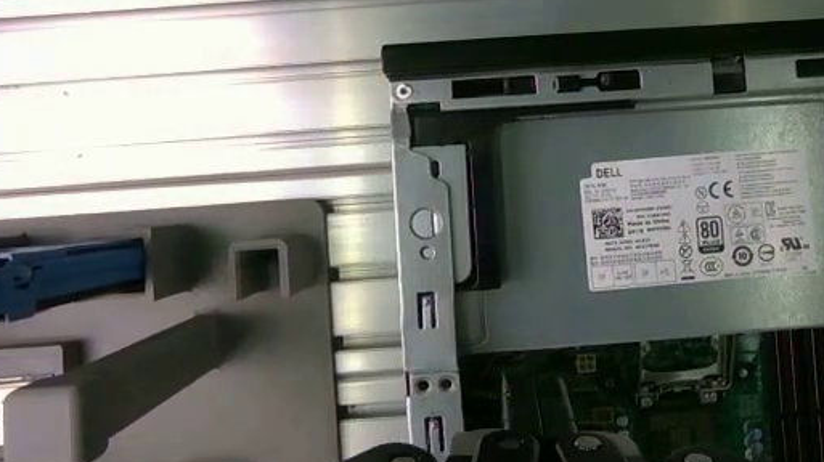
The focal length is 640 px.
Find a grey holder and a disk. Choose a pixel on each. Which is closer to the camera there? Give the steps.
Grey holder: pixel (220, 374), depth ≈ 35.9 cm
Disk: pixel (50, 275), depth ≈ 25.3 cm
Depths: 25.3 < 35.9
Closer: disk
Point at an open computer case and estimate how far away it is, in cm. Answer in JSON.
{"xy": [620, 60], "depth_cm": 20.4}
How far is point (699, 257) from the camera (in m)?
0.212
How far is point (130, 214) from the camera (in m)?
0.364
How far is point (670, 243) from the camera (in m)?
0.212
